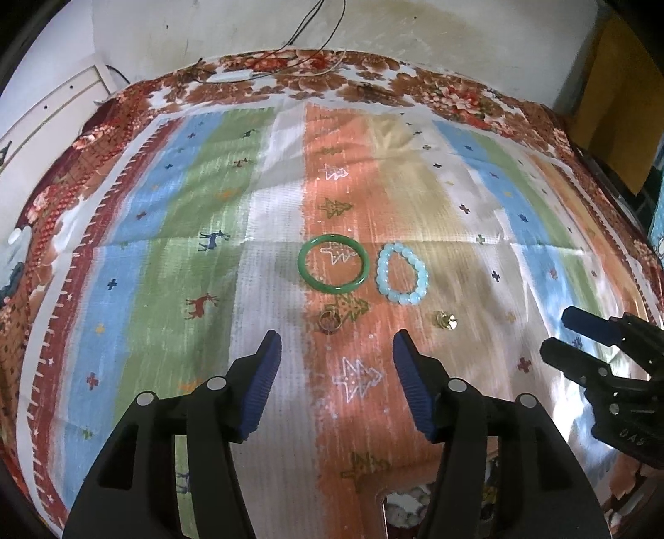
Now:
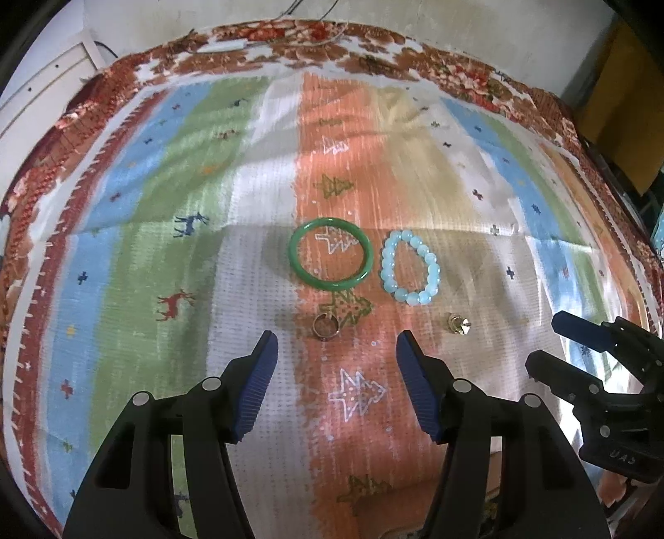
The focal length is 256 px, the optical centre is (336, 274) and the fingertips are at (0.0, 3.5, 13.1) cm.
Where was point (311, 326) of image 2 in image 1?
[317, 322]
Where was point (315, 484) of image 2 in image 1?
[321, 459]
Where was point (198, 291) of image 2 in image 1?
[222, 294]
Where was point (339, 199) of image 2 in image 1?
[340, 219]
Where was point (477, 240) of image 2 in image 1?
[464, 248]
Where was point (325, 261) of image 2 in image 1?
[329, 269]
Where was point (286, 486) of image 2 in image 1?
[295, 459]
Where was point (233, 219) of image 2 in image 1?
[250, 236]
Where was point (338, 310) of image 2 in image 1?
[340, 309]
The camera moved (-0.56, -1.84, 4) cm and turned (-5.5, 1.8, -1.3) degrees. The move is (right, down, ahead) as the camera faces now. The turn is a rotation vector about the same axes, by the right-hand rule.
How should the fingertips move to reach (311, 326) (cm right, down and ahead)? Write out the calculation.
Match in image 1: (317, 322)
Lens distortion: small
Corrected for the turn = (317, 322) rotated by (5.5, -1.8, 1.3) degrees = (308, 297)
Disparity in y = 297 − 326 = -29 px
Pixels from centre = 297 − 274 = 23 px
Depth = (focal length × move down − pixels from centre × move ahead) / disparity = (256 × (-1.84) − 23 × 4) / (-29) = (-471.04 − 92) / (-29) = -563.04 / (-29) = 19.4 cm
Right of the camera ≈ -2.0 cm
Down from the camera ≈ 4.1 cm
Offset = (right, down, depth) − fingertips = (-2.0, 4.1, 19.4) − (0.0, 3.5, 13.1) = (-2.0, 0.6, 6.3) cm
Between the fingers? no
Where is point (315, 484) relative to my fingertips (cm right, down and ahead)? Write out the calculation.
Match in image 1: (321, 459)
Lens distortion: too large to triangulate
Depth ≈ 13.1 cm
Right of the camera ≈ -1.5 cm
Down from the camera ≈ 14.4 cm
Offset = (right, down, depth) − fingertips = (-1.5, 14.4, 13.1) − (0.0, 3.5, 13.1) = (-1.5, 10.9, 0.0) cm
Between the fingers? no
